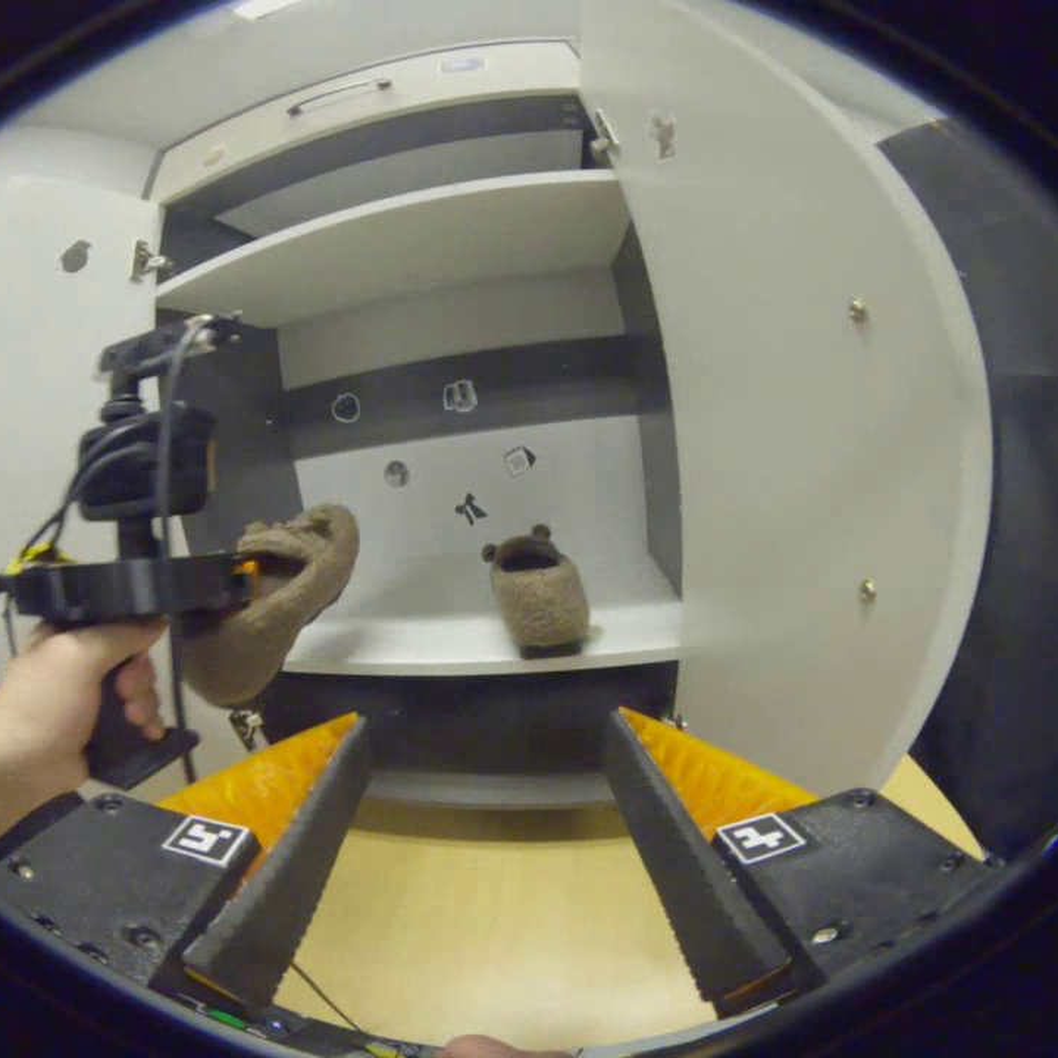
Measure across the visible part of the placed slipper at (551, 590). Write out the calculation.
Real span ≈ 7.0 cm
Edge pixels: (500, 611), (581, 579)
Apparent span = √((581 - 500)² + (611 - 579)²) = 87 px
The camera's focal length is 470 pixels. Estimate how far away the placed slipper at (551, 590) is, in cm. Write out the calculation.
Depth = focal length × real span / apparent span = 470 × 7.0 / 87 = 37.8 cm
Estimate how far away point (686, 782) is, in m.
0.095
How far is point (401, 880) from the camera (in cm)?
41.1
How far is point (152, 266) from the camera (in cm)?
31.5
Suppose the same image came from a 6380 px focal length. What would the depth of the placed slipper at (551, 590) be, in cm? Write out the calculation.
Depth = focal length × real span / apparent span = 6380 × 7.0 / 87 = 513.3 cm
